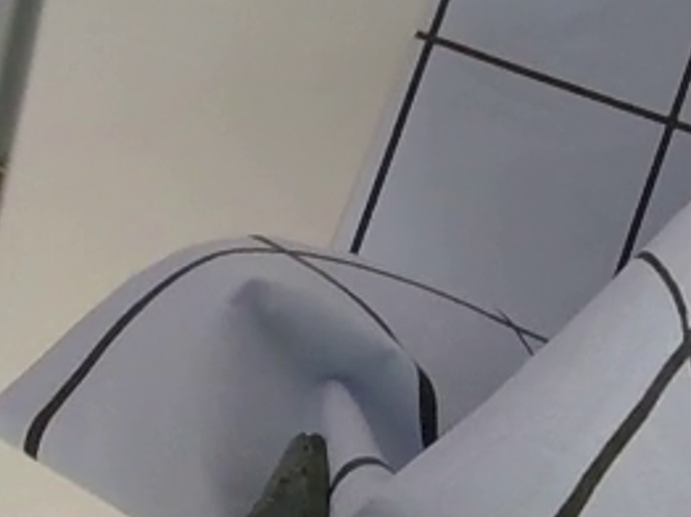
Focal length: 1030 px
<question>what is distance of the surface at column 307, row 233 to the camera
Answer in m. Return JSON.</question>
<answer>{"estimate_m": 0.340}</answer>
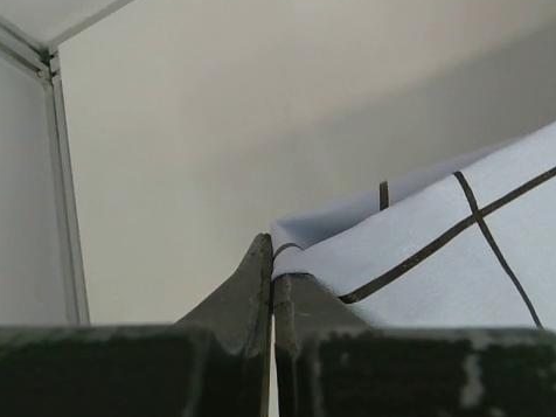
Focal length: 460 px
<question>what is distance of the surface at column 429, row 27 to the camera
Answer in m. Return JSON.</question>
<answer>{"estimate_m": 0.373}</answer>
